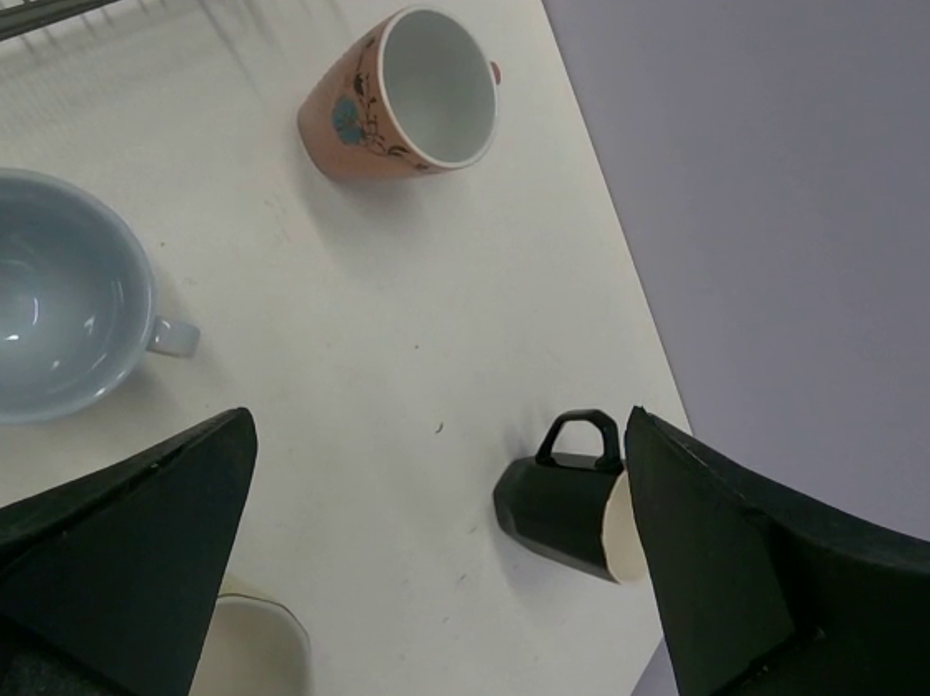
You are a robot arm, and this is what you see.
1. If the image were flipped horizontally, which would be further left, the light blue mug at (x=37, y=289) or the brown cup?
The brown cup
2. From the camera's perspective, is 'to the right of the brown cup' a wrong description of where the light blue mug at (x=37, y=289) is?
Yes
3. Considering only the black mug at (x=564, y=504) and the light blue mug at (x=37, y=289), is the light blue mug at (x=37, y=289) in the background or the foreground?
The foreground
